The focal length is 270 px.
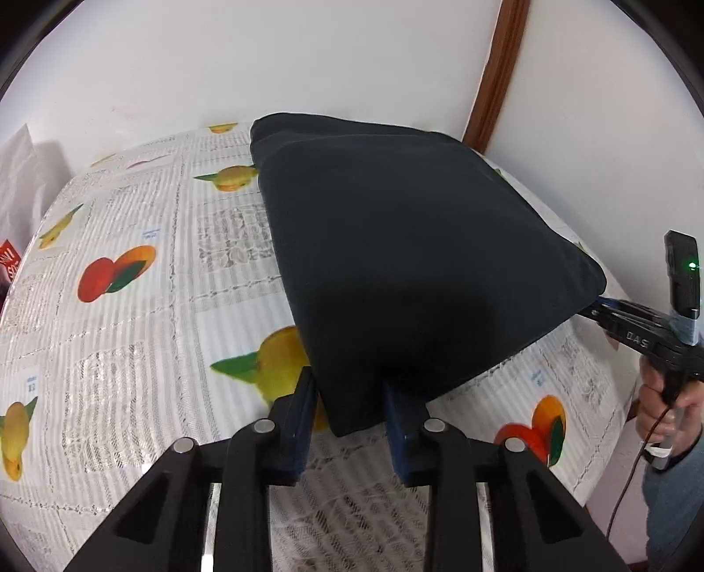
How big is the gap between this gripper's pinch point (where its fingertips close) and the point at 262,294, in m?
0.081

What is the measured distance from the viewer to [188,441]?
2.58 inches

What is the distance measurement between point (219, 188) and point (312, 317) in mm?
220

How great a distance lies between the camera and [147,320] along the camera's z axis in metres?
0.144

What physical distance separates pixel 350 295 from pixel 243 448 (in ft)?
0.249

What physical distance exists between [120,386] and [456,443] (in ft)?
0.566

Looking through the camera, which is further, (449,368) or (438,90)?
(438,90)

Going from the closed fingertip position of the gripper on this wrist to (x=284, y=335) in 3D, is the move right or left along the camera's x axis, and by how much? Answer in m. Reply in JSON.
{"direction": "left", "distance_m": 0.037}

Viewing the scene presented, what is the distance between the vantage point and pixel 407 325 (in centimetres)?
11.7

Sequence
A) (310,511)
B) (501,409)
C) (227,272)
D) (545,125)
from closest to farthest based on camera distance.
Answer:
(310,511) → (501,409) → (227,272) → (545,125)

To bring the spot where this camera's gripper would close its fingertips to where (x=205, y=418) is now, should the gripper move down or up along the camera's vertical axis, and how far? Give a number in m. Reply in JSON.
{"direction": "down", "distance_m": 0.023}

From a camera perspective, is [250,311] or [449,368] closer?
[449,368]

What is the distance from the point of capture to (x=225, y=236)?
20.2cm

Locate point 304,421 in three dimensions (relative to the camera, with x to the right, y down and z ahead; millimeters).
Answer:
(-14, 38, 82)

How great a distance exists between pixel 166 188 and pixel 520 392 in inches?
15.41

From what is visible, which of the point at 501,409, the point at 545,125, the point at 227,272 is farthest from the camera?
the point at 545,125

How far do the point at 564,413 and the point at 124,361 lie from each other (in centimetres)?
31.4

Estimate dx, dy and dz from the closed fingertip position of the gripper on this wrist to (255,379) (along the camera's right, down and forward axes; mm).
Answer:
(-49, 5, 6)

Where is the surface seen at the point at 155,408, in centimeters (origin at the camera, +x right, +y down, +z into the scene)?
(-10.5, 5.6, 11.3)

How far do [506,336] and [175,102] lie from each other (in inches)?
22.36

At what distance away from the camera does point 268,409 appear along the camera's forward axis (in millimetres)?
128

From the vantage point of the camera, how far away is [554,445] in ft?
0.436

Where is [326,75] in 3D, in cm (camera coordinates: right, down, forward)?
(-4.2, -44.9, 38.9)

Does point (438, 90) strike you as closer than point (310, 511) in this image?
No

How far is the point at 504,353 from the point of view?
0.398ft

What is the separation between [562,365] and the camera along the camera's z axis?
0.588 feet

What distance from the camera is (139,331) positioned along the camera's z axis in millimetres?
138
